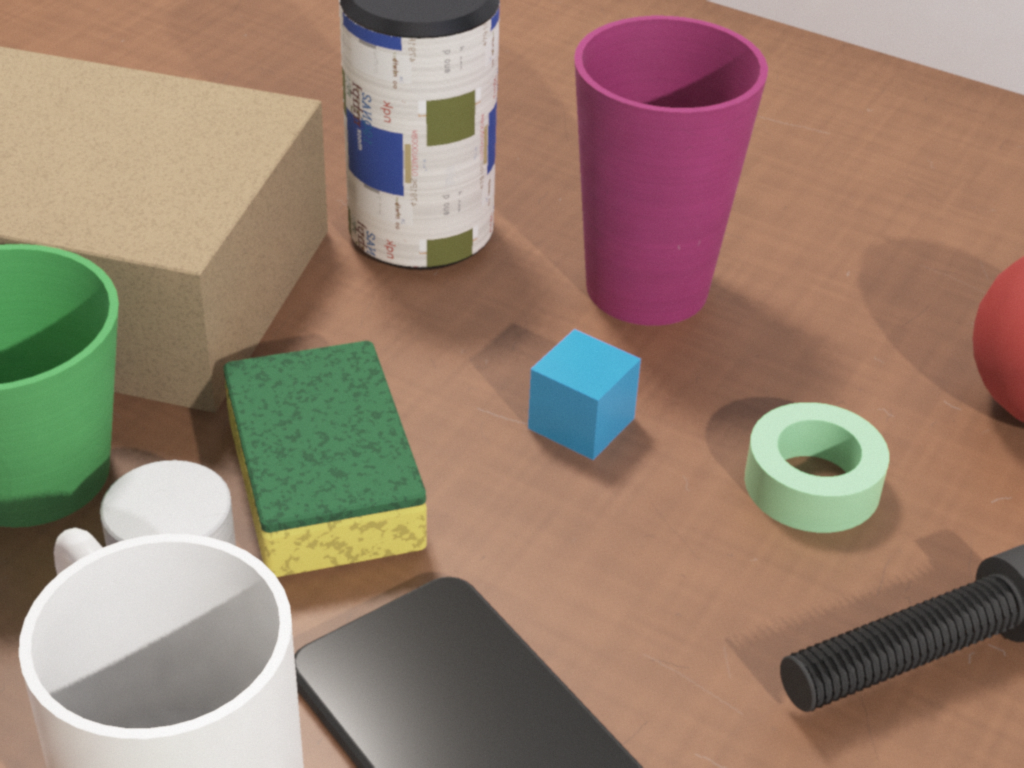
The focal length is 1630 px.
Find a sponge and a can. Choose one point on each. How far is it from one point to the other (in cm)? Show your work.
Sponge: pixel (324, 458), depth ≈ 58.8 cm
Can: pixel (420, 127), depth ≈ 67.3 cm
Gap in the image plane ≈ 13.6 cm
Depth gap = 67.3 − 58.8 = 8.5 cm
Straight-line distance = √(gap in the image plane² + depth gap²) = √(13.6² + 8.5²) = 16.0 cm
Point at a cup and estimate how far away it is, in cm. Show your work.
Location: (661, 158)
Opposite edges: (604, 311), (684, 17)
Size in pixels = √((684 − 604)² + (311 − 17)²) = 305 px
True size ≈ 12.8 cm
Depth = focal length × true size / size in pixels = 1630 × 12.8 / 305 = 68.4 cm
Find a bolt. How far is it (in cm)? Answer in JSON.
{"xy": [911, 636], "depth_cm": 54.1}
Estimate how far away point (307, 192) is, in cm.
70.6
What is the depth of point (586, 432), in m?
0.628
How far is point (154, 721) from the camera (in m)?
0.528
